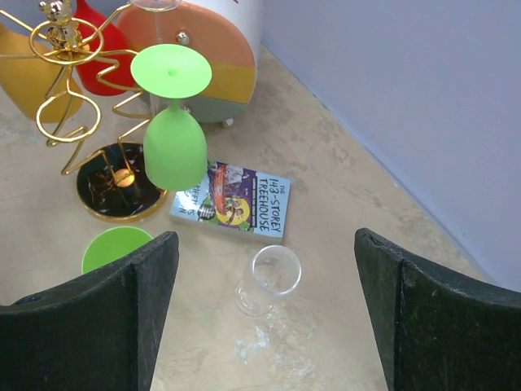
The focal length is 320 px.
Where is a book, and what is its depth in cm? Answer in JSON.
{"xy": [242, 201], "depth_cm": 57.9}
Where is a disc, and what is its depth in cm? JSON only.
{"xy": [171, 71], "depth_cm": 31.2}
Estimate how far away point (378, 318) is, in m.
0.118
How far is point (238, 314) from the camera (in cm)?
51.3
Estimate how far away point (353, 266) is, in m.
0.585
